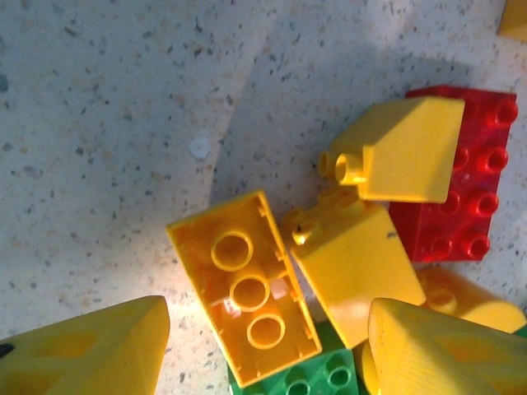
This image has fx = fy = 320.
To find the yellow lego brick at pixel (396, 152) in a copy of this photo flipped top-to-bottom, should you look on the left or right? right
If the robot shifts sideways to the camera's left, does it go toward or away from the yellow lego brick at pixel (396, 152)? away from
